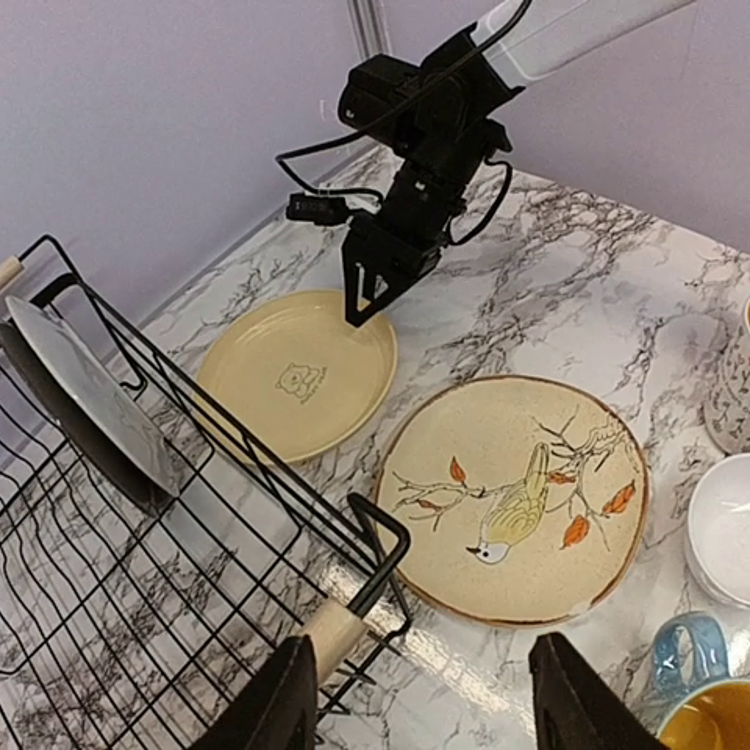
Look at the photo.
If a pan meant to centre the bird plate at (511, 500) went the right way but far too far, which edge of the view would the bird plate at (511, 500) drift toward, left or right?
left

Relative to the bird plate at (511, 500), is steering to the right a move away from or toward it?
toward

